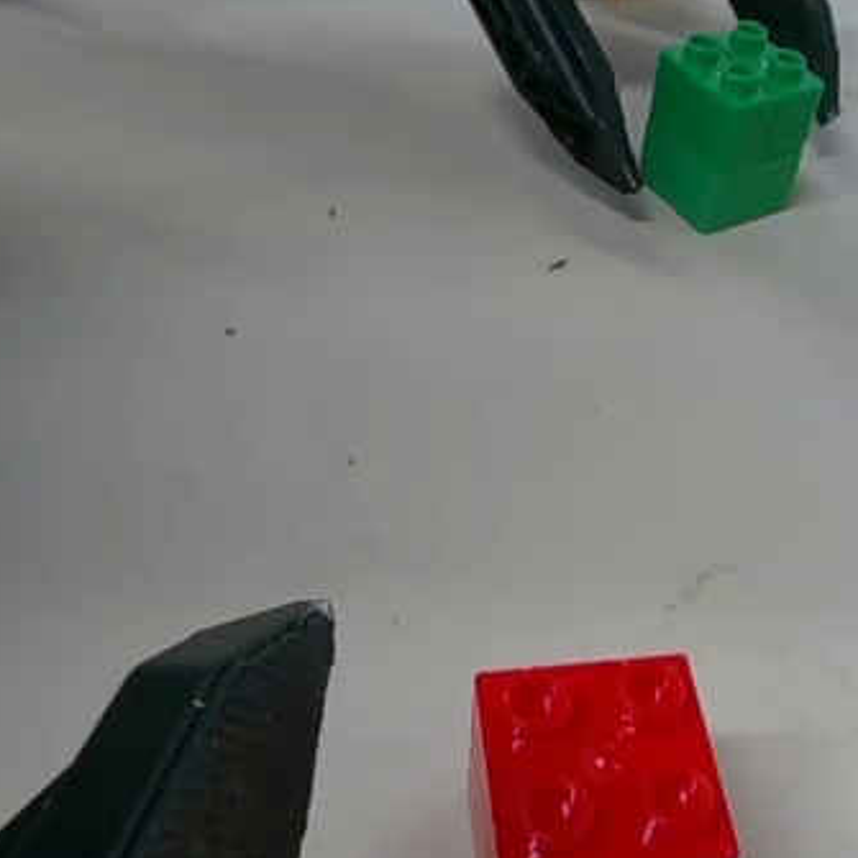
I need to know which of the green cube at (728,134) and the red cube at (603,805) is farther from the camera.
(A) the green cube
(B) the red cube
(A) the green cube
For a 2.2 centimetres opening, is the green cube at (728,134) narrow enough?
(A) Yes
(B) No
(B) No
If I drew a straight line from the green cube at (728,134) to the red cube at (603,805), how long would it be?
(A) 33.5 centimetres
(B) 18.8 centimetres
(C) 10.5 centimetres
(B) 18.8 centimetres
